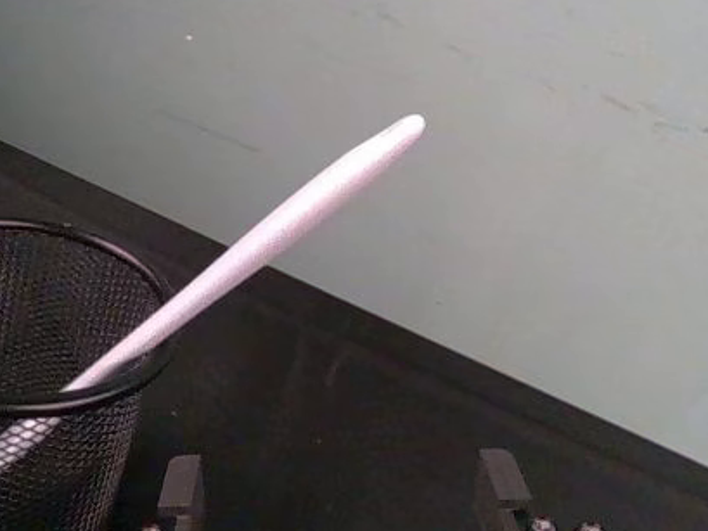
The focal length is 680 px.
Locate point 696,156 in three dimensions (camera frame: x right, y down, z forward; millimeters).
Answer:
(317, -102, 655)

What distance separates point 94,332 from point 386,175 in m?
0.523

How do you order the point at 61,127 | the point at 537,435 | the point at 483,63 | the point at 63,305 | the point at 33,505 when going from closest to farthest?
the point at 33,505 → the point at 63,305 → the point at 537,435 → the point at 483,63 → the point at 61,127

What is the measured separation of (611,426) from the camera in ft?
1.399

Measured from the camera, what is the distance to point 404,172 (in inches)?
28.39

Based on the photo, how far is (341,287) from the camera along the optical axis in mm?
796

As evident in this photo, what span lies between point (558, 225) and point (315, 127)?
0.269 meters

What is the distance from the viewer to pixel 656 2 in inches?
23.91

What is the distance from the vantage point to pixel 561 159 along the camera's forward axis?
0.681 m

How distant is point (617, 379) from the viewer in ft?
2.523

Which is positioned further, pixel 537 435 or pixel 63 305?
pixel 537 435

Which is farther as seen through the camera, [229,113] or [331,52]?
[229,113]

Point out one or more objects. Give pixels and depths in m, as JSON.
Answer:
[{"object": "cup", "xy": [2, 414], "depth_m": 0.155}]

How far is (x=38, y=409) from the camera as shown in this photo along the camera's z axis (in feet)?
0.522

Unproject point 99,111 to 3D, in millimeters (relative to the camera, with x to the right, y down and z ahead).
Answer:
(-299, -181, 769)

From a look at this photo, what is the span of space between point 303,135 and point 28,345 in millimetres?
524

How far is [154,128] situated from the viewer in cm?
76.3

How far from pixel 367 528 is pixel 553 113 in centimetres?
48.5
